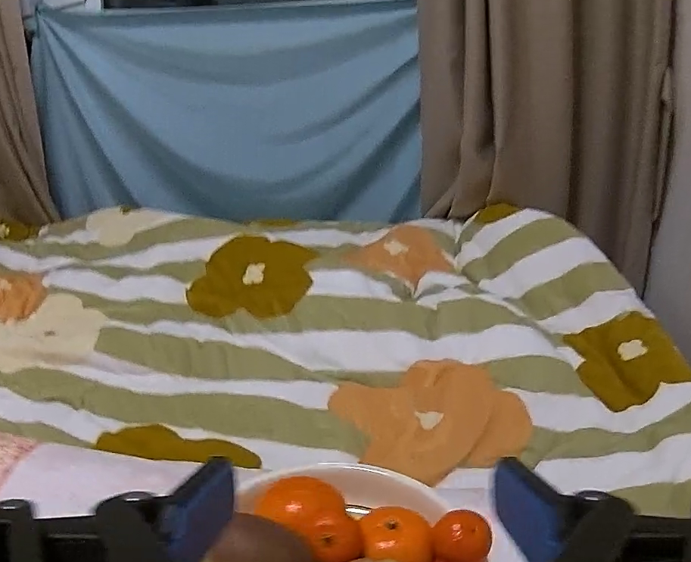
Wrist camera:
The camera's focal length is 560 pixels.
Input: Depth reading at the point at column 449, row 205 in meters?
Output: 1.37 meters
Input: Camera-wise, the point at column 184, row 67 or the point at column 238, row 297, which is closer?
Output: the point at column 238, row 297
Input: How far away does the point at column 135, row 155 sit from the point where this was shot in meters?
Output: 1.58 meters
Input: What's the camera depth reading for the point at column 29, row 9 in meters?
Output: 1.39 meters
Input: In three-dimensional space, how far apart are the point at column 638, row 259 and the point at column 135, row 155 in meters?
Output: 1.45 meters
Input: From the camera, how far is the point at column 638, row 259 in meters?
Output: 1.36 meters
